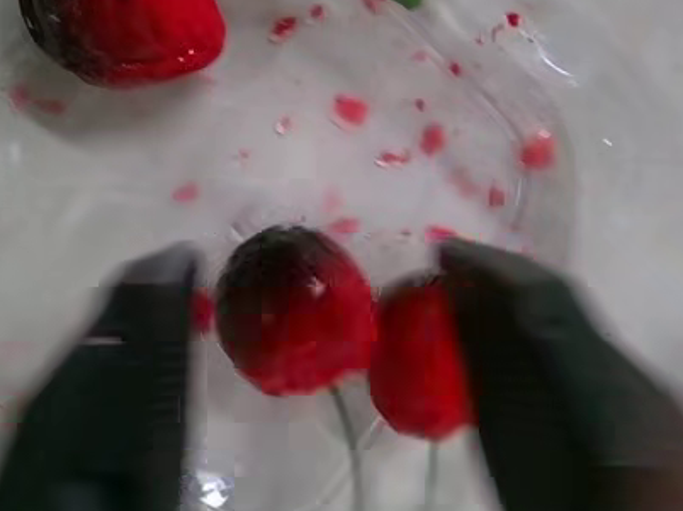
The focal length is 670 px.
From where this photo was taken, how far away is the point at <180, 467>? The camera is 73 millimeters from the point at <180, 467>.
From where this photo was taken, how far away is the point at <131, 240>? The camera is 117 millimeters from the point at <131, 240>.
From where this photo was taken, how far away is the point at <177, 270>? The camera is 89 millimeters from the point at <177, 270>.
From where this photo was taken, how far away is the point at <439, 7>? The camera is 132 millimeters from the point at <439, 7>.
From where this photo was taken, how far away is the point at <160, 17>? The camera is 96 millimeters from the point at <160, 17>.
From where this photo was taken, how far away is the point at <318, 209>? The camera is 130 millimeters from the point at <318, 209>.
